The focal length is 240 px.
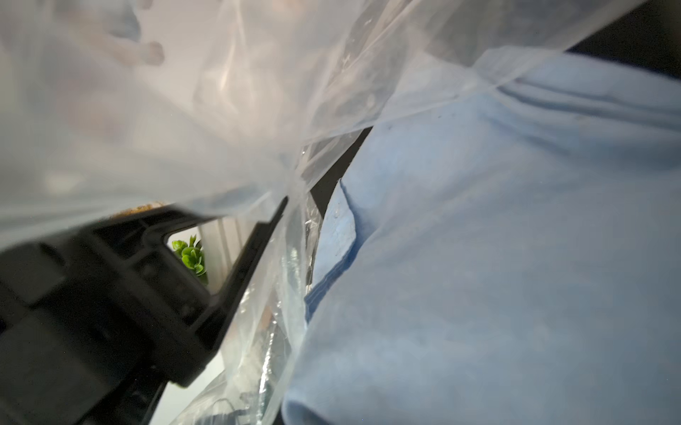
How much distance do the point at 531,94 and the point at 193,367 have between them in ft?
0.553

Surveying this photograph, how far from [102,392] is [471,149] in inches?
6.22

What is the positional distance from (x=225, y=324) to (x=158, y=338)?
2.2 cm

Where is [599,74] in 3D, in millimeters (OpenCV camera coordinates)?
(100, -49, 88)

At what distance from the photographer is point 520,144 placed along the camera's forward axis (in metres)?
0.104

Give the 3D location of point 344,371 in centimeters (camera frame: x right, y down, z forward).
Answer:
(0.7, 6.6, 10.8)

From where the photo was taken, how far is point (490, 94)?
4.49 inches

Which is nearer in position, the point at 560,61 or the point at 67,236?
the point at 67,236

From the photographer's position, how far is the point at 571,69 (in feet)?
0.308

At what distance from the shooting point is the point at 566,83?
0.311ft

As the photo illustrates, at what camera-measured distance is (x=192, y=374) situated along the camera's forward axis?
0.271 ft

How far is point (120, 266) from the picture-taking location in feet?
0.252

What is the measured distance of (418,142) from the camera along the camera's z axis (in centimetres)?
13.9

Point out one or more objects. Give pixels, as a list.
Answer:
- blue shirt [498,258]

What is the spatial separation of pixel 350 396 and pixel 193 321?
7.1 cm

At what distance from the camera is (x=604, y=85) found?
8.7 centimetres

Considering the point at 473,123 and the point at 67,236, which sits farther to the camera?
the point at 473,123
